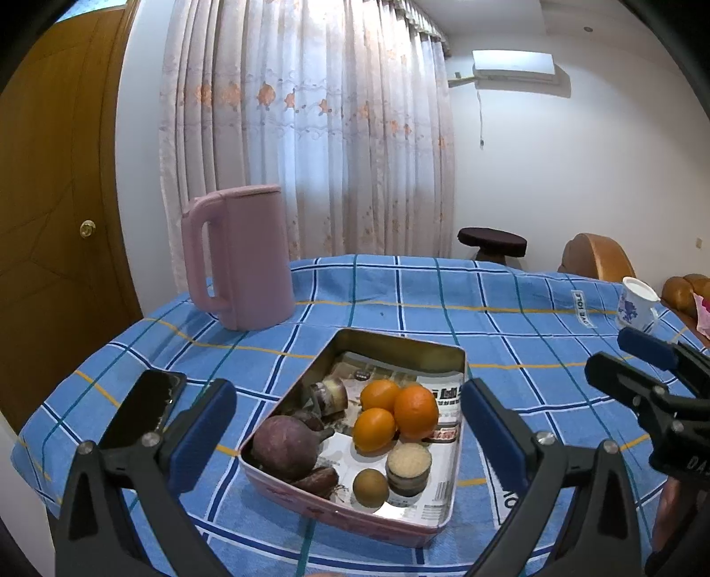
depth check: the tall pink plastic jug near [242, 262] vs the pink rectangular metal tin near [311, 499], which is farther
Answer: tall pink plastic jug
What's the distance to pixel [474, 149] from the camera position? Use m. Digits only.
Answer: 2.09
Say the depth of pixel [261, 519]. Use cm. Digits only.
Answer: 15
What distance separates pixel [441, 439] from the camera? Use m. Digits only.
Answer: 0.21
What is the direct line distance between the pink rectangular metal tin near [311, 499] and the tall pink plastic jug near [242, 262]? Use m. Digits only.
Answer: 0.32
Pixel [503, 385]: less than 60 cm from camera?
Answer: yes
